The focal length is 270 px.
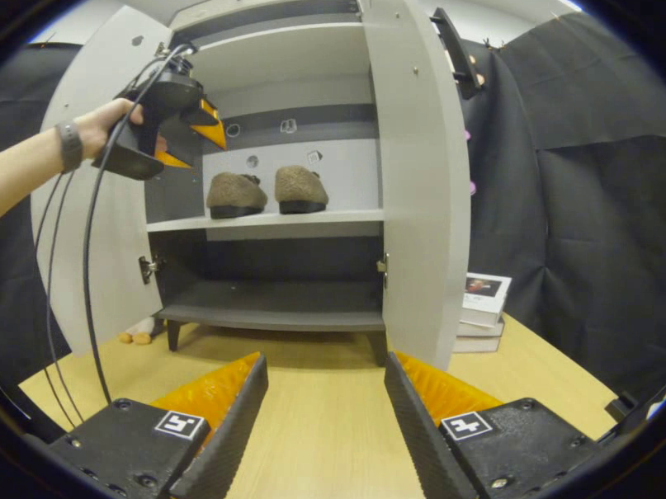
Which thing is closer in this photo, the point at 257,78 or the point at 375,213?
the point at 375,213

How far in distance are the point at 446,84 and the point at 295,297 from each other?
498 mm

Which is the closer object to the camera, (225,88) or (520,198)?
(225,88)

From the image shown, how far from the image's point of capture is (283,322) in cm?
42.3

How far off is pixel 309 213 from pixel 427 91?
285 millimetres

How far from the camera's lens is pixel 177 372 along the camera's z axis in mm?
420

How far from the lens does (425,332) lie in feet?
0.675

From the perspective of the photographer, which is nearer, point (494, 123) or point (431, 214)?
point (431, 214)

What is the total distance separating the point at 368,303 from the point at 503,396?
0.340 metres

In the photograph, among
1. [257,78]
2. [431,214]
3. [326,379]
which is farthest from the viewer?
[257,78]

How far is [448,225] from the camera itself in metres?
0.162

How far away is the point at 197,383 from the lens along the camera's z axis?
0.321 ft

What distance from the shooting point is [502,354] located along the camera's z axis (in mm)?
447

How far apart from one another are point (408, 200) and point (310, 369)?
0.392m

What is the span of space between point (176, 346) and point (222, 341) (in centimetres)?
11.7

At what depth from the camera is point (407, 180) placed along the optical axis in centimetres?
25.4

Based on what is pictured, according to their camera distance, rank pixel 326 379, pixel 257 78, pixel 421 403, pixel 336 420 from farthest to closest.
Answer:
pixel 257 78, pixel 326 379, pixel 336 420, pixel 421 403

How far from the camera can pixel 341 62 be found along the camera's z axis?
50.1cm

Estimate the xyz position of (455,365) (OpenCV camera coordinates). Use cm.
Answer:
(25.1, 26.6, 44.5)

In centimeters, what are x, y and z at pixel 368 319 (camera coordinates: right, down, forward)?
(5.9, 13.1, 41.9)

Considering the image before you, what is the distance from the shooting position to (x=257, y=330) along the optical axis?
2.024 feet

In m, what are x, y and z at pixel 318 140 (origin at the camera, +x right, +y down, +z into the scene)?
(-0.035, -0.321, 0.633)

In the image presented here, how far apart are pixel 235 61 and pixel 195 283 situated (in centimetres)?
65.8
